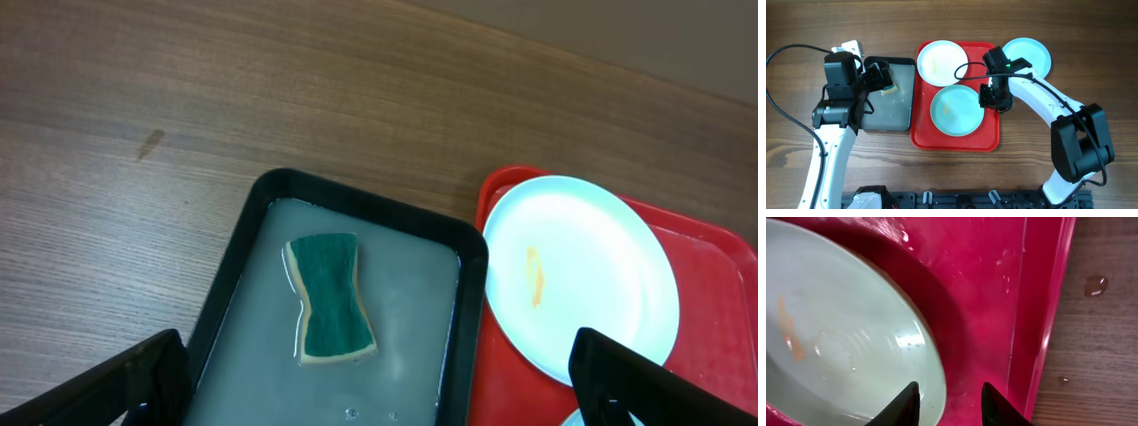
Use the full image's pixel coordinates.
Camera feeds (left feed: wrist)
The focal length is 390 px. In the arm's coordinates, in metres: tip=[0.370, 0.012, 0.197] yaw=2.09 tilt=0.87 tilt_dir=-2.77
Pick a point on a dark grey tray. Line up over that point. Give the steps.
Dark grey tray: at (473, 308)
Spot straight below the gripper: (329, 367)
Offset right in the picture ≈ 0.105 m
Offset up in the picture ≈ 0.043 m
Picture right, in the arm's axes = (cos(yaw), sin(yaw)) = (cos(2.09), sin(2.09)) = (-0.496, 0.868)
Picture up, in the arm's axes = (-sin(yaw), cos(yaw)) = (-0.868, -0.496)
Move = offset right * picture right + offset up * picture up = 0.105 * (-0.496, 0.868) + 0.043 * (-0.868, -0.496) = (-0.089, 0.070) m
Goal = tip + move = (0.370, 0.012) + (-0.089, 0.070) = (0.281, 0.082) m
Length of the move = sqrt((-0.089)^2 + 0.070^2) = 0.113 m
Lined up before the move (within 0.02 m)? 0.113 >= 0.02, so no
